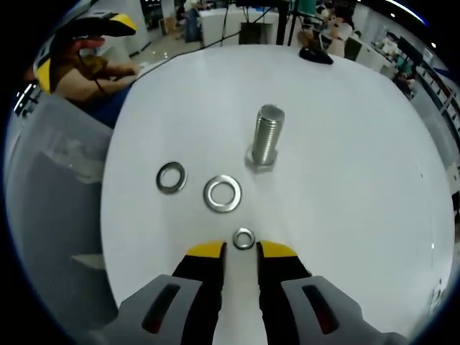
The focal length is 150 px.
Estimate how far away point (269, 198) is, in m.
0.138
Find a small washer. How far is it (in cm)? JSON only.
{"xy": [243, 238], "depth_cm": 12.3}
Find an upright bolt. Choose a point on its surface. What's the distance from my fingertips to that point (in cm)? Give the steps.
Where the fingertips would meet: pixel (239, 245), depth ~ 12.5 cm
Upright bolt: pixel (267, 136), depth ~ 10.6 cm
Forward = object depth - fingertip depth = 10.6 - 12.5 = -1.9 cm
Right of the fingertips ~ 1.9 cm
Down from the fingertips ~ -9.0 cm
Distance = sqrt(forward**2 + right**2 + down**2) = sqrt((-1.9)**2 + 1.9**2 + (-9.0)**2) = 9.4 cm
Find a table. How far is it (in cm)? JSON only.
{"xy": [359, 180], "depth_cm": 14.1}
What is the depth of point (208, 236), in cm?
12.5
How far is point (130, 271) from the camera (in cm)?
10.8
